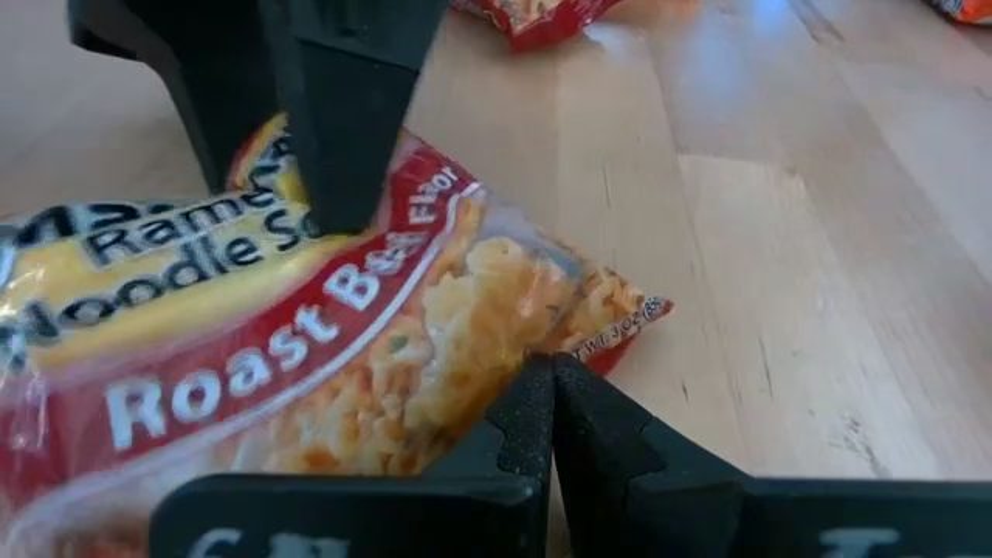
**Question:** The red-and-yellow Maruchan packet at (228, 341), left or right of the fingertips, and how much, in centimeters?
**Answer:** left 5.9

